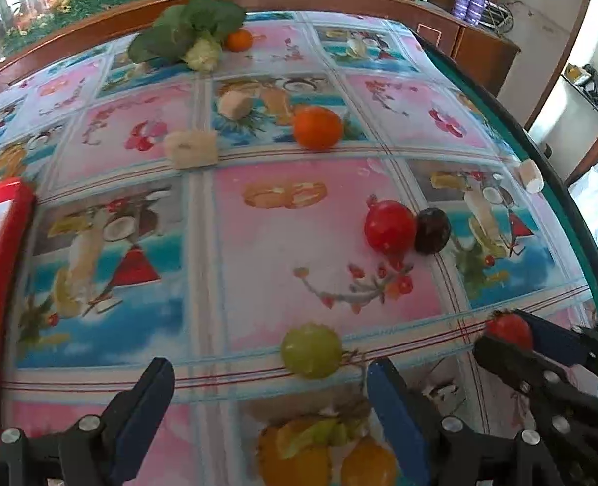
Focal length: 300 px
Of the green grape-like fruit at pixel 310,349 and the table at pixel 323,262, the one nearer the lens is the green grape-like fruit.
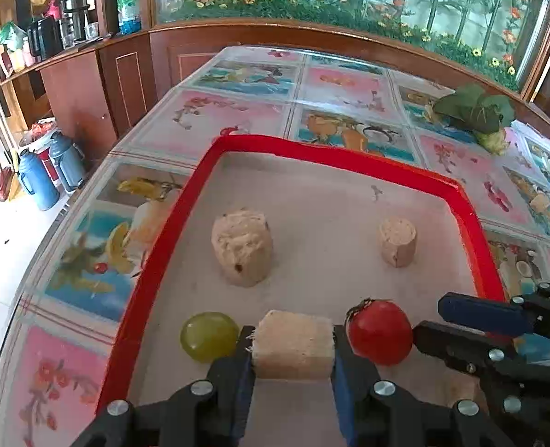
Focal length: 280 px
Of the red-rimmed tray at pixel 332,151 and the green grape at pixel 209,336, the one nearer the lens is the green grape.
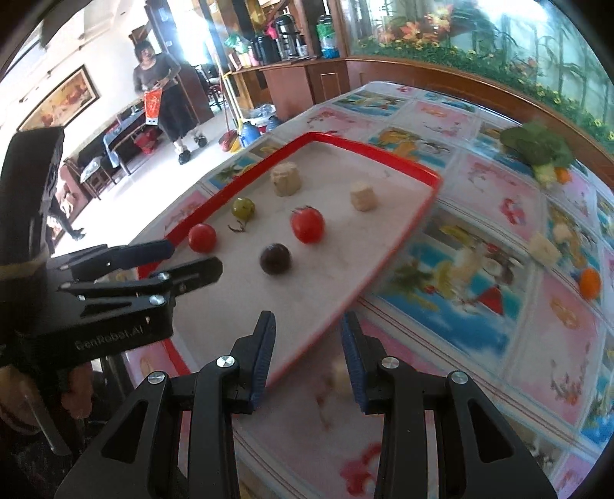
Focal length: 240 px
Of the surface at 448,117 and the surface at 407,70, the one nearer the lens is the surface at 448,117.
